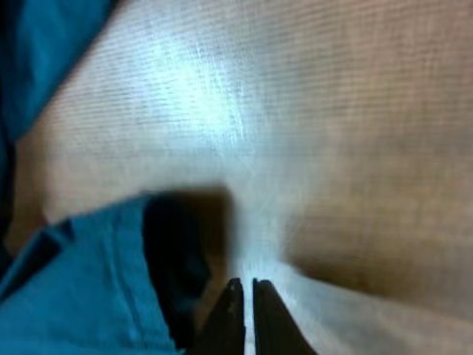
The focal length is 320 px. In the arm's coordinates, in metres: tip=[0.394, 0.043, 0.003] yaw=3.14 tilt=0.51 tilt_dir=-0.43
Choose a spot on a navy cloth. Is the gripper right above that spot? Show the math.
Navy cloth: pixel (71, 304)
Spot straight below the gripper: (274, 271)
Offset right in the picture: about -0.066 m
Offset up in the picture: about -0.016 m
Picture right, in the arm's axes = (cos(yaw), sin(yaw)) = (cos(3.14), sin(3.14)) = (-1.000, 0.002)
Picture up, in the arm's axes = (-sin(yaw), cos(yaw)) = (-0.002, -1.000)
Move = offset right * picture right + offset up * picture up = -0.066 * (-1.000, 0.002) + (-0.016) * (-0.002, -1.000) = (0.066, 0.016) m
Goal = tip + move = (0.394, 0.043) + (0.066, 0.016) = (0.460, 0.059) m
Length of the move = sqrt(0.066^2 + 0.016^2) = 0.068 m
Lined up (within 0.02 m)? 0.068 >= 0.02, so no
